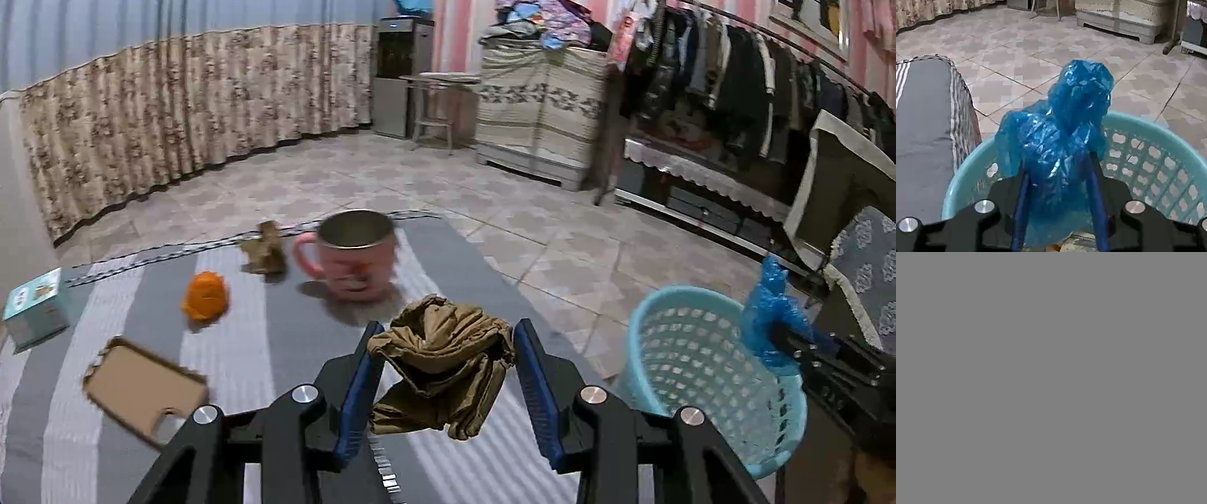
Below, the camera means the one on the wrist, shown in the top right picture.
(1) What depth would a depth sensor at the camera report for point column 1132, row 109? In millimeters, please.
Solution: 1158mm
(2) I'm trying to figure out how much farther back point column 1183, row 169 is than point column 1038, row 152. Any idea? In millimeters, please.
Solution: 140mm
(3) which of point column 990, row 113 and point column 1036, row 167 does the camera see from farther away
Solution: Point column 990, row 113
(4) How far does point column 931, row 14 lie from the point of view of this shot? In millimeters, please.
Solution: 2323mm
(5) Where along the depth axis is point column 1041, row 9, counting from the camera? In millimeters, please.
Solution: 2524mm
